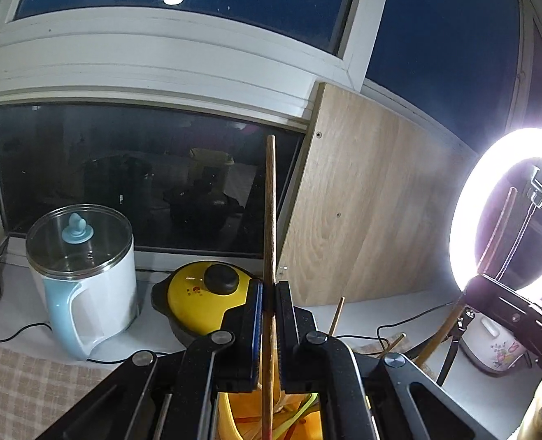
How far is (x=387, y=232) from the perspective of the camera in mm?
503

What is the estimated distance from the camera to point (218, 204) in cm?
48.6

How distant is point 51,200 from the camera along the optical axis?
0.359 m

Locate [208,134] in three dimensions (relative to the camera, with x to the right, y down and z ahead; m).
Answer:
(-0.107, -0.146, 0.409)

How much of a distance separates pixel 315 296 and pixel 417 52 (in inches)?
23.47

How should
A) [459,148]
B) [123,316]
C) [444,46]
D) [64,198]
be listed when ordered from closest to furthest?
[123,316] < [64,198] < [444,46] < [459,148]

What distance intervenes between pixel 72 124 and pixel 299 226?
17.25 inches

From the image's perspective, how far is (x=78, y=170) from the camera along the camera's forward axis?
1.173 ft

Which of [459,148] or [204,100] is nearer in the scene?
[204,100]

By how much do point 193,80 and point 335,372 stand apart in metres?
0.358

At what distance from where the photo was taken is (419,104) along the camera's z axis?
48.3 centimetres

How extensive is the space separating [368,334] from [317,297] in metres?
0.142

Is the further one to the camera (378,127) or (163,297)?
(378,127)

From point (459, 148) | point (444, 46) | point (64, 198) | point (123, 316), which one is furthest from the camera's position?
point (459, 148)

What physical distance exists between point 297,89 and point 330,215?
0.218 metres

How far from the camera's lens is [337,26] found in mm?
335

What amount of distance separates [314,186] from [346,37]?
0.272 metres

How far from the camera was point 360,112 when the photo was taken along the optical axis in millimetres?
374

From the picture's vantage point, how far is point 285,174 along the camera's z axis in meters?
0.491

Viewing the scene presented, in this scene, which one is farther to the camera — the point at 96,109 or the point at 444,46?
the point at 444,46

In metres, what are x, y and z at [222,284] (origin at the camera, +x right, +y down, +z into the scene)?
(-0.066, 0.088, 0.336)

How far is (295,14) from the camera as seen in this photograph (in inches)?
12.19

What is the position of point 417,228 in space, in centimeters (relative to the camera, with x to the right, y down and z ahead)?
(35.4, 1.8, 53.9)
